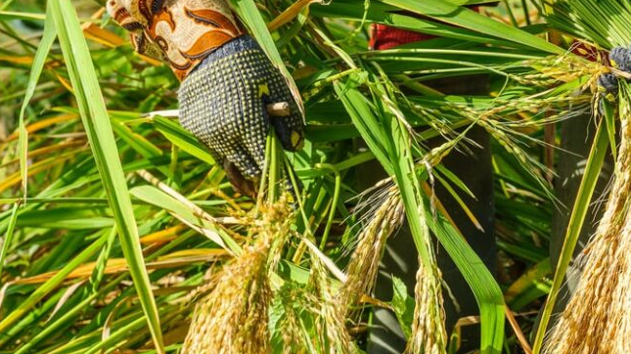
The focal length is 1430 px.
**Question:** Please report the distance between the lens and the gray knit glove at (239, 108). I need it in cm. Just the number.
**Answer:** 117.1

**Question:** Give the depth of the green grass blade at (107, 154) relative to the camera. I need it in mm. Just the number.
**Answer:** 1132

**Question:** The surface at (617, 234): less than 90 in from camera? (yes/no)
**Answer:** yes

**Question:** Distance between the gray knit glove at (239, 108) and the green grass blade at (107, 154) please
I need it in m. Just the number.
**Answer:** 0.114

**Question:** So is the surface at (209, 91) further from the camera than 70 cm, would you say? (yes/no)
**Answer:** yes

